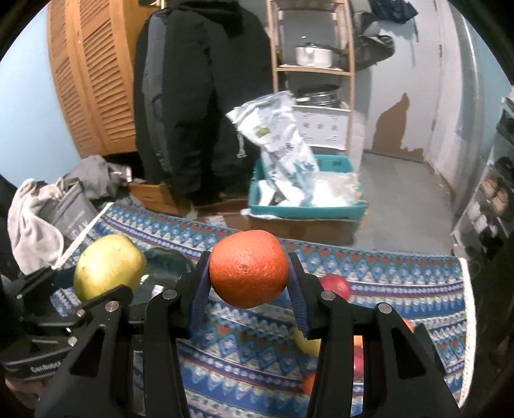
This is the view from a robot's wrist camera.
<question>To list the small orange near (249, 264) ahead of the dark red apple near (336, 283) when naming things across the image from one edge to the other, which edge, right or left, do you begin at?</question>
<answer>Left</answer>
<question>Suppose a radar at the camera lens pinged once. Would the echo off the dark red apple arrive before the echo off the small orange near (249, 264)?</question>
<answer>No</answer>
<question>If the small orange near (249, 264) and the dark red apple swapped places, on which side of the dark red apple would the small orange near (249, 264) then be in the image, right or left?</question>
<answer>Right</answer>
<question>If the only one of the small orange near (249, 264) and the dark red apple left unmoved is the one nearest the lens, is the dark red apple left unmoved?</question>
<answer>No</answer>
